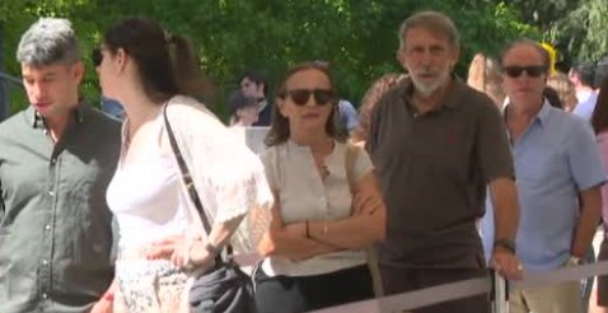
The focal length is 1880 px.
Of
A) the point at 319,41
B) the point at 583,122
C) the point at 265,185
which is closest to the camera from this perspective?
the point at 265,185

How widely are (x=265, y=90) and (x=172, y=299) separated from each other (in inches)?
386

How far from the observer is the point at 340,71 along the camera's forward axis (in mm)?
33952

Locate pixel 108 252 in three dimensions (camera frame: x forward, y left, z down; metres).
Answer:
(6.36, 0.66, 0.33)

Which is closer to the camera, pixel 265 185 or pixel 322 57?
pixel 265 185

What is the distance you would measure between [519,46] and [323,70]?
1457 millimetres

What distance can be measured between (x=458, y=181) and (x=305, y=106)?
0.77 m

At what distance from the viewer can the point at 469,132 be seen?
23.9ft

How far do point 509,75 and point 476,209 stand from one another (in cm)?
102

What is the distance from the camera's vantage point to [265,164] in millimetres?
6949

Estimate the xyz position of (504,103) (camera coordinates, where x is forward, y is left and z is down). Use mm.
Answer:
(9670, -1032, -272)

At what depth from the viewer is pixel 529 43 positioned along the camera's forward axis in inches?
326

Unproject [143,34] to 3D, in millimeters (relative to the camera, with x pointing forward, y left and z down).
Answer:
(5865, 503, -380)

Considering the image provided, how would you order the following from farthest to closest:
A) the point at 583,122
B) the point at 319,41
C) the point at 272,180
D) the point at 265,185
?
1. the point at 319,41
2. the point at 583,122
3. the point at 272,180
4. the point at 265,185

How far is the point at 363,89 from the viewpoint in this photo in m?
34.4

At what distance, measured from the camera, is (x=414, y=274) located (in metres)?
7.39

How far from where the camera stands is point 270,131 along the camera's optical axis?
711 centimetres

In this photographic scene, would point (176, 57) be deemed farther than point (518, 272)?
No

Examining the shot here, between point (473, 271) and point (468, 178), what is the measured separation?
0.37 meters

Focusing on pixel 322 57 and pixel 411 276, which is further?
pixel 322 57

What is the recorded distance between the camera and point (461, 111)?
7328 mm

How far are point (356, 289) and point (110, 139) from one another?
1118 mm

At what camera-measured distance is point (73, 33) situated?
634 cm
